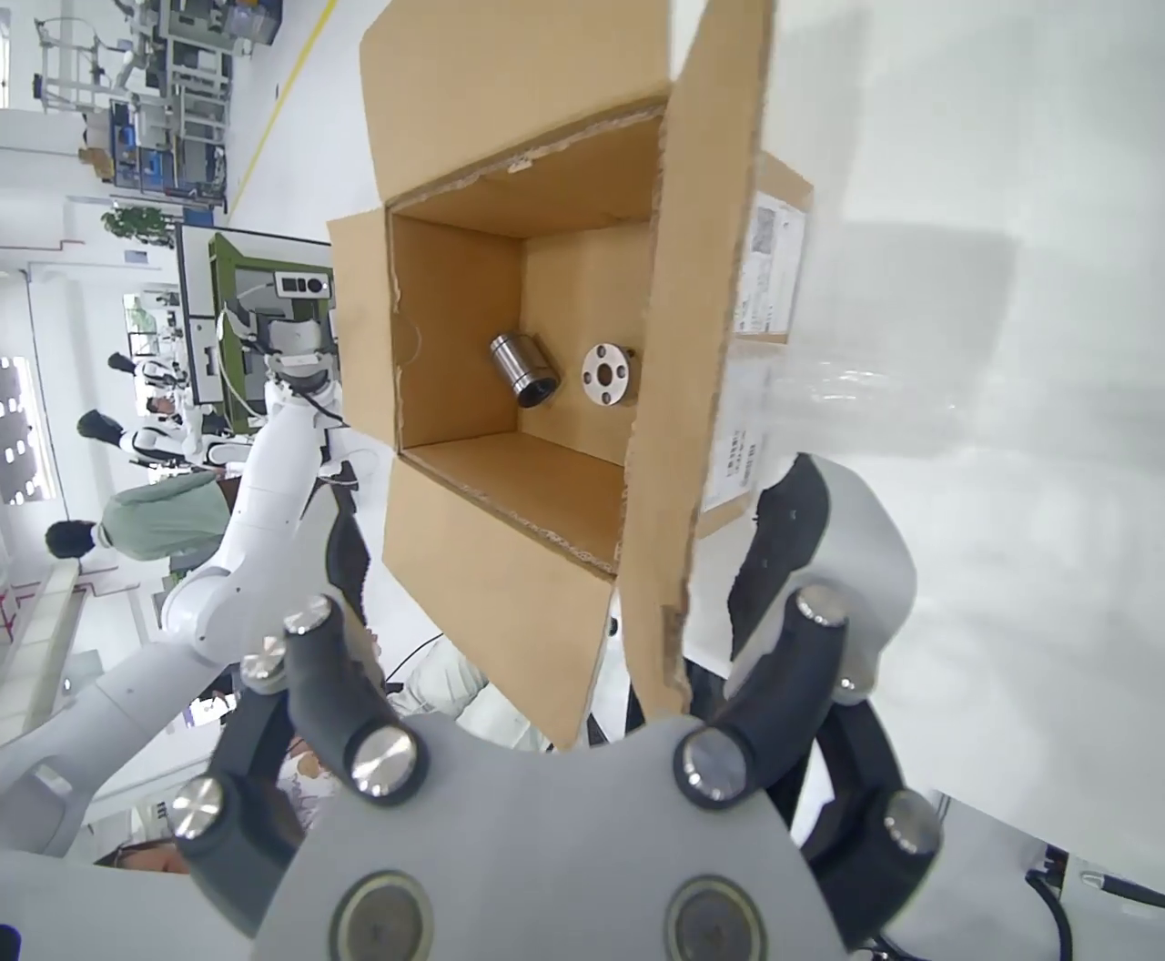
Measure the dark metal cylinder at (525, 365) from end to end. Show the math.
Physical span ≈ 8.2 cm
Opposite edges: (505, 332), (546, 401)
Apparent span = sqrt((546 - 505)^2 + (401 - 332)^2) = 80 px
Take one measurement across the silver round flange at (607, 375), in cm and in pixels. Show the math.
Physical span ≈ 5.8 cm
Opposite edges: (607, 342), (608, 406)
Apparent span = sqrt((608 - 607)^2 + (406 - 342)^2) = 64 px
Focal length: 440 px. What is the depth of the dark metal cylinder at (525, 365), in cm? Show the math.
Distance = focal length * physical span / apparent span = 440 * 8.2 / 80 = 45.1 cm
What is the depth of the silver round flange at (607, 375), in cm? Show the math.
Distance = focal length * physical span / apparent span = 440 * 5.8 / 64 = 39.9 cm
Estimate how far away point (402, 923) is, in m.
0.042
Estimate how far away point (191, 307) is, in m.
1.629
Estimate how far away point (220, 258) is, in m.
1.455
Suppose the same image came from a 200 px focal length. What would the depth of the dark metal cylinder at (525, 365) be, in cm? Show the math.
Distance = focal length * physical span / apparent span = 200 * 8.2 / 80 = 20.5 cm
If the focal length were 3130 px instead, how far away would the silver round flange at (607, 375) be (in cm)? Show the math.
Distance = focal length * physical span / apparent span = 3130 * 5.8 / 64 = 283.7 cm
